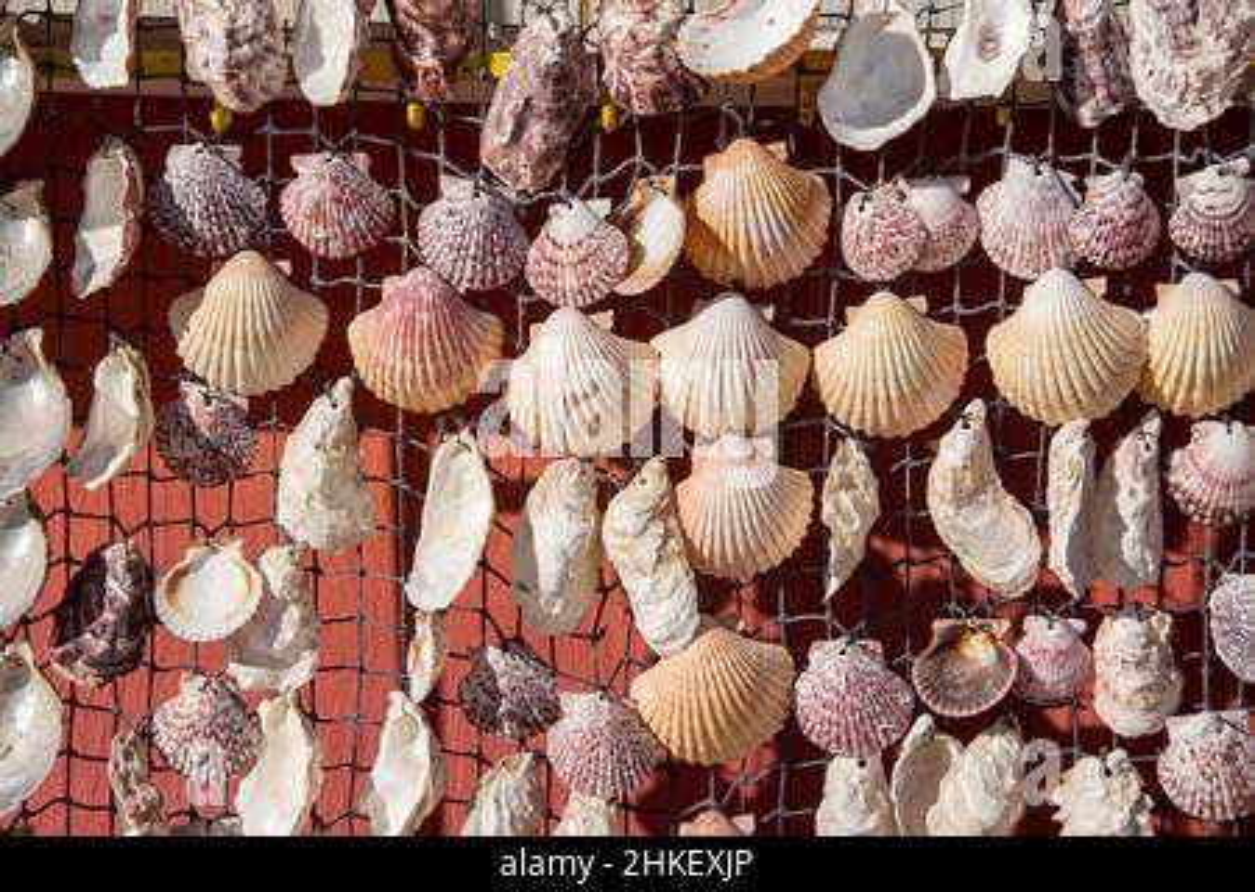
the white shell at 453,525 width estimate (cm) = 4
the seashell at 980,511 - width (cm) = 5
width of the fan-shaped shell at 757,218 (cm) = 8
the large scallop shell at 1066,352 width estimate (cm) = 8
width (the hanging shell at 653,558) (cm) = 4
the seashell at 980,511 tip-to-tip length (cm) = 10
